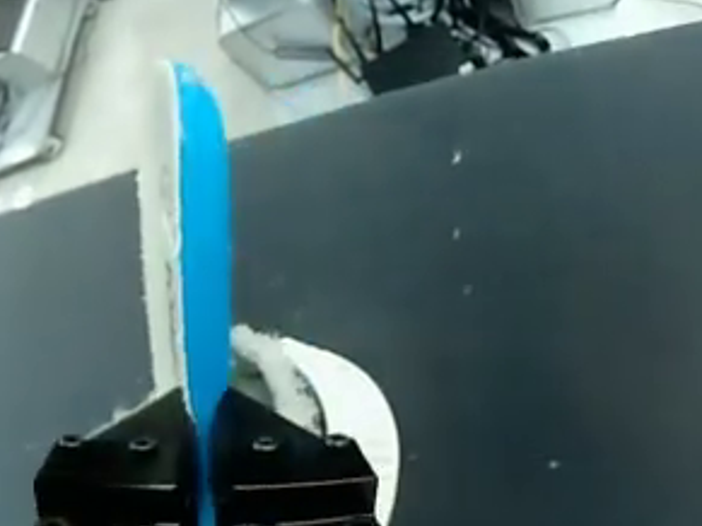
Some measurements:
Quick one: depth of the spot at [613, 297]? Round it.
~15 cm
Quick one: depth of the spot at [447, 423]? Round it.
~17 cm
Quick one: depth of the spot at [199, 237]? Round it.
~9 cm
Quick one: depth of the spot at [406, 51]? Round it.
~93 cm
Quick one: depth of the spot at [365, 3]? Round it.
~84 cm
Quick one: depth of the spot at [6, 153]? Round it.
~158 cm
